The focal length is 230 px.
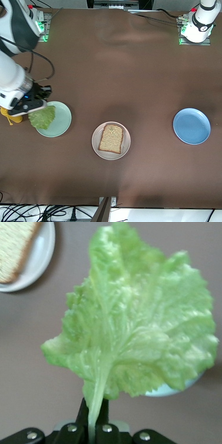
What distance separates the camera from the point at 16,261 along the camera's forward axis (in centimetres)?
40.1

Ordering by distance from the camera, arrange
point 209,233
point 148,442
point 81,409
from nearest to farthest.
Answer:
point 148,442, point 81,409, point 209,233

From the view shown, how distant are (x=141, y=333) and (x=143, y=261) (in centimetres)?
4.9

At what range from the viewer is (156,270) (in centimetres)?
15.0

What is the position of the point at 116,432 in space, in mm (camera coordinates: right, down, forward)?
(3, 50, 115)

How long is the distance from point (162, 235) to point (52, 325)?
0.853ft

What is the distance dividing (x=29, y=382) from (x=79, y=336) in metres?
0.377

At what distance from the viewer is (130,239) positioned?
15.3cm

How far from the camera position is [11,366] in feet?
1.547

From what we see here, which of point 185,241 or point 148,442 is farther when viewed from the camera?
point 185,241

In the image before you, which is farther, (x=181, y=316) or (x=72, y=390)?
(x=72, y=390)

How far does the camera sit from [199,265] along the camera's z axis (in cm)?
38.8

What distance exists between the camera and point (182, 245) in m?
0.385

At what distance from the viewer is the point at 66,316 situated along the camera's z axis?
15.2 cm

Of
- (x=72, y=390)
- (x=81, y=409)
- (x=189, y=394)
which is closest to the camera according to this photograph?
(x=81, y=409)

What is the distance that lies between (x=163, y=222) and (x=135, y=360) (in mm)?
327

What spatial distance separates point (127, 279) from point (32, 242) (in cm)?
32.3

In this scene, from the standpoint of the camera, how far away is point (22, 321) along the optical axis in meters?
0.449

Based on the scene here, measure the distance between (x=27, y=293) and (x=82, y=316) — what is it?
0.329m

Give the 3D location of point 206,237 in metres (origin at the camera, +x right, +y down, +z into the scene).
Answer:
(0.161, -0.161, 0.378)

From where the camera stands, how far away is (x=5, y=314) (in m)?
0.450

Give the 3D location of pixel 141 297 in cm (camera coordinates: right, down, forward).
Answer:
(1.9, -2.3, 14.3)
